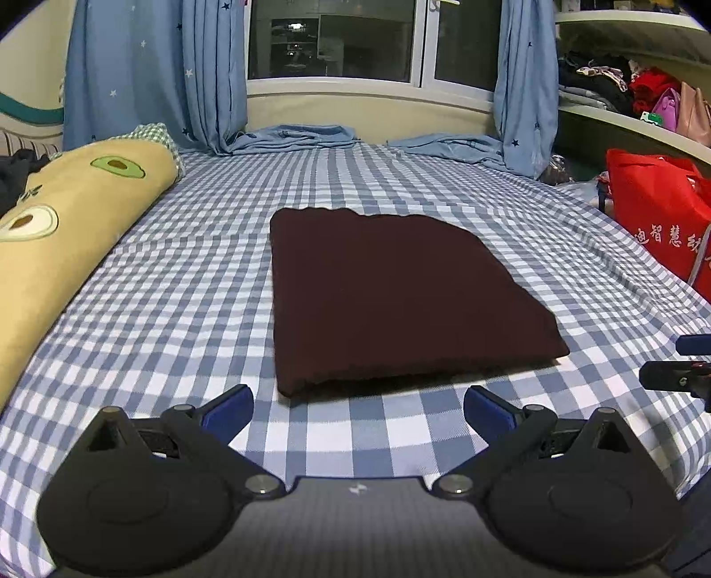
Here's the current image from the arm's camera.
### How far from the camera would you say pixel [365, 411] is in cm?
~25.7 cm

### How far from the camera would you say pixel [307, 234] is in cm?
~43.8 cm

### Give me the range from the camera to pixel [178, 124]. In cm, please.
~106.0 cm

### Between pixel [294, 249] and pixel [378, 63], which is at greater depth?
Pixel [378, 63]

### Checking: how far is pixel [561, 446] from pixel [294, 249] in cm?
~36.8 cm

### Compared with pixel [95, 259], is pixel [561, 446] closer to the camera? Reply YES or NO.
YES

